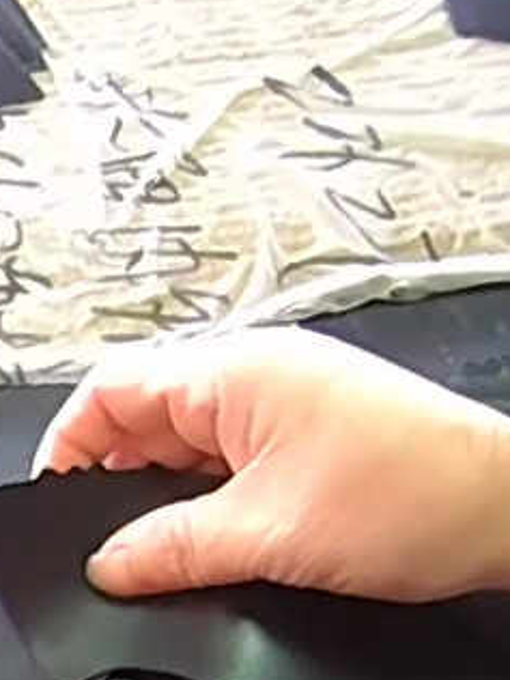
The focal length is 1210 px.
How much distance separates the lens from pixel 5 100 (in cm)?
40.3

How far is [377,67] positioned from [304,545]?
0.780 ft

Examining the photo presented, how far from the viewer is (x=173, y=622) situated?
0.279m

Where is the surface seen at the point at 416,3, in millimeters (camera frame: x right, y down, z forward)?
(60, -126, 468)

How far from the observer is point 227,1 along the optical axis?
44.7 cm

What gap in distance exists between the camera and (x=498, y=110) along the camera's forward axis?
1.428ft

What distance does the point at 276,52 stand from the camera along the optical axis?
0.437m

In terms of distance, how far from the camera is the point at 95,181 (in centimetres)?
38.5

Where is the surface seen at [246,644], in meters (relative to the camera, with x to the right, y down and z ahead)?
(-0.002, 0.070, 0.276)

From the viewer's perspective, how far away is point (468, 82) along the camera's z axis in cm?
44.0

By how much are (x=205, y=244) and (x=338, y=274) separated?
0.138ft

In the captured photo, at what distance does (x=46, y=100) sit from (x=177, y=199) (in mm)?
60

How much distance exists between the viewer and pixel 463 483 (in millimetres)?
248

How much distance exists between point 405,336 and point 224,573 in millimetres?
135

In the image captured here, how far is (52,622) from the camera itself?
277mm

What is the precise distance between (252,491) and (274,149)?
0.175m

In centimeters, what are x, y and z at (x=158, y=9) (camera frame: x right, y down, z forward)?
(-3.5, -11.8, 43.9)
